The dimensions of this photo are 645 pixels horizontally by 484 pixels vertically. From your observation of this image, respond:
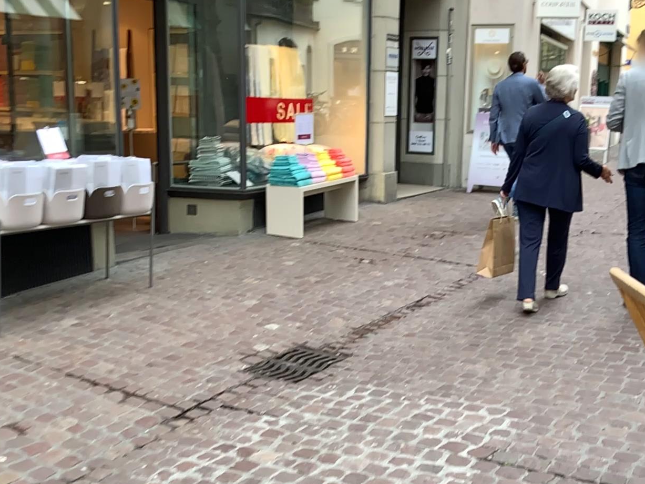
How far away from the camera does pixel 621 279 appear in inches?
91.4

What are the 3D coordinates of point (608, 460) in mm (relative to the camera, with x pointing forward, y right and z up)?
(3165, 1101, -841)

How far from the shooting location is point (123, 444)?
12.2ft

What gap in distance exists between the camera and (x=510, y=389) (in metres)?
3.99

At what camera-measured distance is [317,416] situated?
12.6ft

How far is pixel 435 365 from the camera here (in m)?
4.41

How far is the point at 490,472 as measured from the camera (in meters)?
3.15

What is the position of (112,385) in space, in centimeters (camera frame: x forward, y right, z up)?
(441, -109, -74)

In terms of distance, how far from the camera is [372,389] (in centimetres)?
413

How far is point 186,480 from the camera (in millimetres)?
3327

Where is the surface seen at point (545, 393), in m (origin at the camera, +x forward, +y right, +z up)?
(3.90, 1.05, -0.72)

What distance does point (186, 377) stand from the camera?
4435 millimetres
